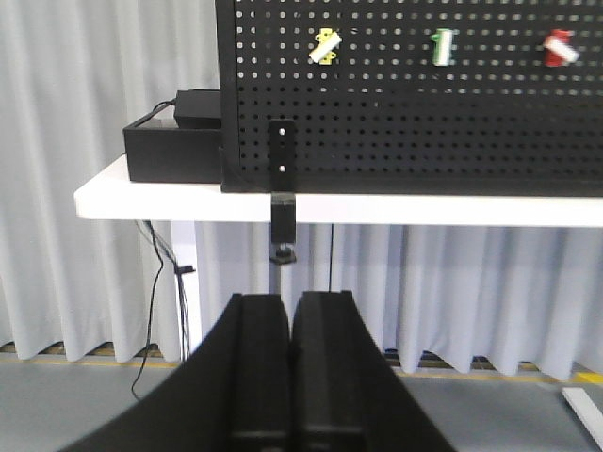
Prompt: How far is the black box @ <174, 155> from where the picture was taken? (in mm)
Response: Approximately 597 mm.

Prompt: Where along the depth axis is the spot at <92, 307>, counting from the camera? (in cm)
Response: Roughly 149.9 cm from the viewpoint.

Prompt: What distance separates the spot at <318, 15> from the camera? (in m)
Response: It's roughly 0.506 m from the lens.

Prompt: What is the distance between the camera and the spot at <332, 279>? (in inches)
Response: 53.7 in.

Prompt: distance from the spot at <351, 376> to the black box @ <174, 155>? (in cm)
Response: ~54.3 cm

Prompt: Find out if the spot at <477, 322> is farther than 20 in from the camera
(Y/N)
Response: Y

